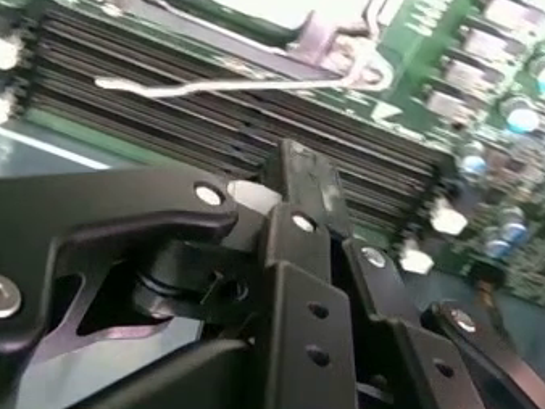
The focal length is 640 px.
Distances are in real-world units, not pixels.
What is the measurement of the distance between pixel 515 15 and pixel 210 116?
0.310 feet

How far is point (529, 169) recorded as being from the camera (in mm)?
212

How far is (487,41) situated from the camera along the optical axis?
0.589ft

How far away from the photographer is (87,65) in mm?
199

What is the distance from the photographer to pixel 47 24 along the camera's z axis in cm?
19.1

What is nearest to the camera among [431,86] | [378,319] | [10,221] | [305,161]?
[10,221]

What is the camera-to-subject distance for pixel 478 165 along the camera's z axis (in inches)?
8.03

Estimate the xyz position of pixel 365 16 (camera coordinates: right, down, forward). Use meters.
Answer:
(0.026, -0.052, 0.180)

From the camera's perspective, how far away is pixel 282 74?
0.197 meters

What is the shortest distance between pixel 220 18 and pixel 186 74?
24 mm

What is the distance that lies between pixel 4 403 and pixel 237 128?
0.487 feet

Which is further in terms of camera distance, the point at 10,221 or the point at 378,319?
the point at 378,319

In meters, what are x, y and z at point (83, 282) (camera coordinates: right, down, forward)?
(-0.028, 0.012, 0.094)

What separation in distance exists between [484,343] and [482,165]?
0.336 ft

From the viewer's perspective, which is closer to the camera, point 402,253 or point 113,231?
point 113,231

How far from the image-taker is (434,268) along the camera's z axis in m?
0.244

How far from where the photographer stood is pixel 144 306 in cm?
10.6

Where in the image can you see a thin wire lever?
[205, 86]
